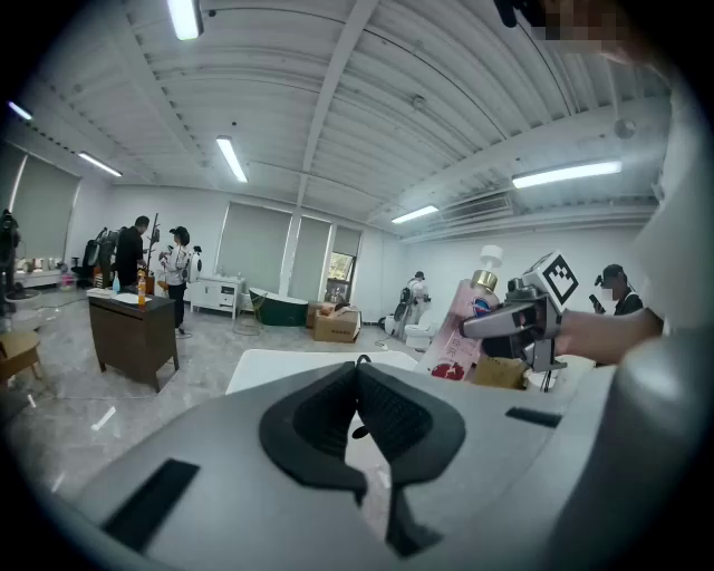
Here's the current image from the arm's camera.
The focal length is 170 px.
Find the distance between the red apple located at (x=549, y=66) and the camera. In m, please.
I don't see a red apple.
Where in the image can you see a bottle?
(x=455, y=349)
checking depth order, the surface at (x=494, y=226) or the surface at (x=369, y=153) nearer the camera?
the surface at (x=369, y=153)
